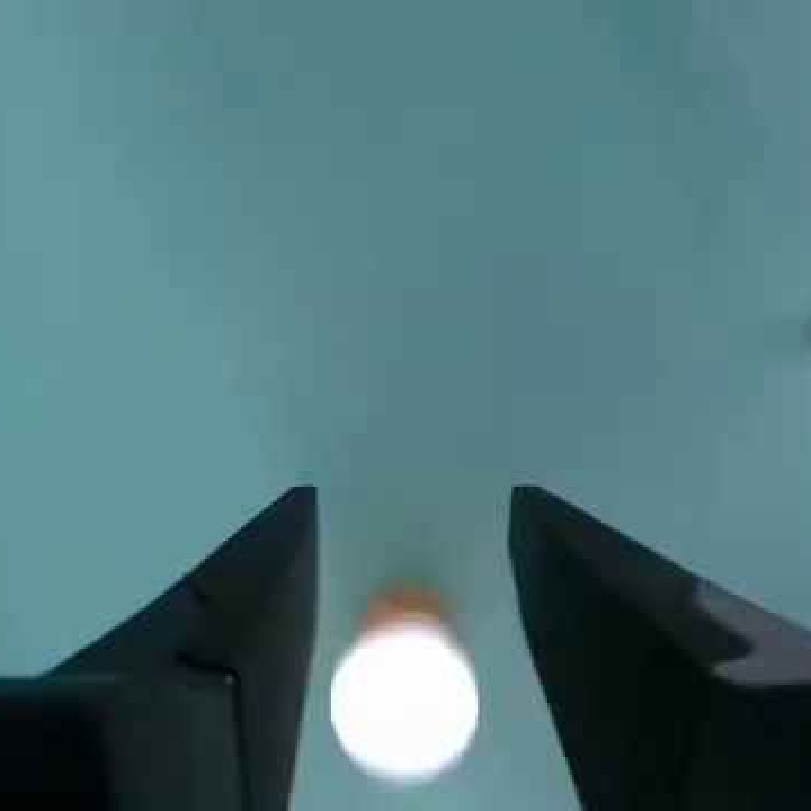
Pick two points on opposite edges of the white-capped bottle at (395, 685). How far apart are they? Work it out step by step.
True span ≈ 4.6 cm
Edges: (332, 685), (476, 685)
Span in the image = 476 - 332 = 144 px
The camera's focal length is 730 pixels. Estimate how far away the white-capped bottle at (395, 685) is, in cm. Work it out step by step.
Distance = focal length * true span / span in the image = 730 * 4.6 / 144 = 23.3 cm
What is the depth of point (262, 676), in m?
0.067
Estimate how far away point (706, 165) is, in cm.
28.2
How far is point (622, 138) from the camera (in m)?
0.283
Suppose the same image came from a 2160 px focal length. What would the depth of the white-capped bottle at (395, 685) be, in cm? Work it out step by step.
Distance = focal length * true span / span in the image = 2160 * 4.6 / 144 = 69.0 cm
